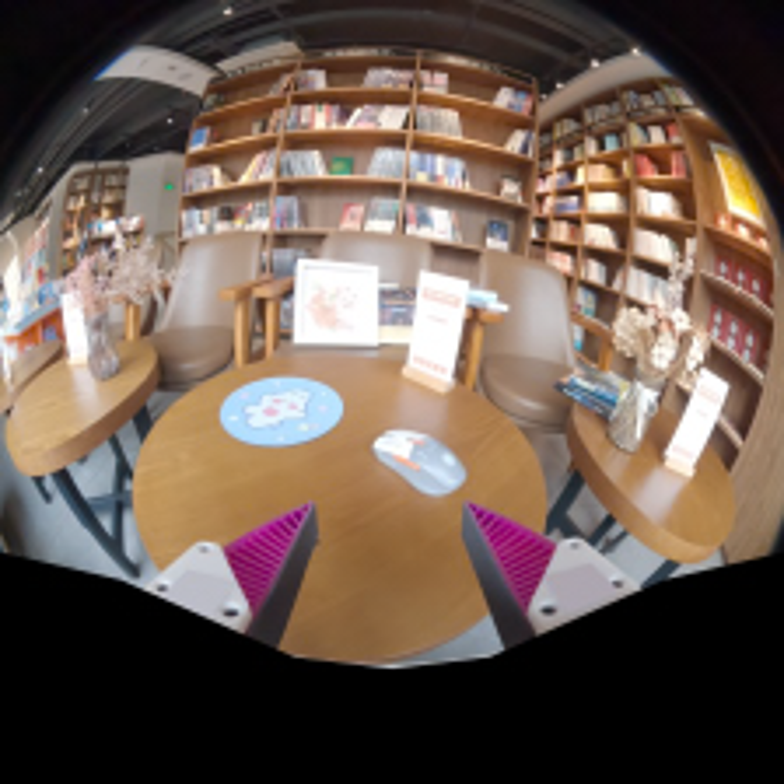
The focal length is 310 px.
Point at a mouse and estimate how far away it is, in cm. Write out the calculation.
Location: (421, 460)
Opposite edges: (407, 478), (435, 442)
Apparent size = √((435 - 407)² + (478 - 442)²) = 46 px
Real size ≈ 5.6 cm
Distance from the camera = focal length · real size / apparent size = 310 · 5.6 / 46 = 37.7 cm
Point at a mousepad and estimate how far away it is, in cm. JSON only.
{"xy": [271, 411], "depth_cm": 46.1}
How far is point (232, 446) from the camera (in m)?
0.38
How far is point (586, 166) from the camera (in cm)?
191.8
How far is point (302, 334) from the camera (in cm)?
94.4
